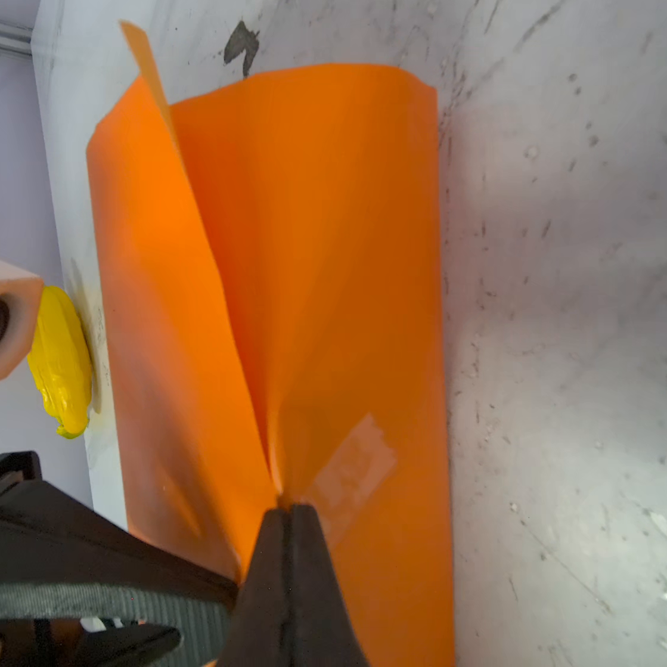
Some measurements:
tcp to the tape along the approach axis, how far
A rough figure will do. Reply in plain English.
16mm.
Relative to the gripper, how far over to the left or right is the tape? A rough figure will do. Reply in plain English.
Best guess: 20mm to the right.
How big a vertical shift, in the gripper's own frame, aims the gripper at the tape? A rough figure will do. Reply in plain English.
Around 1mm up, I think.
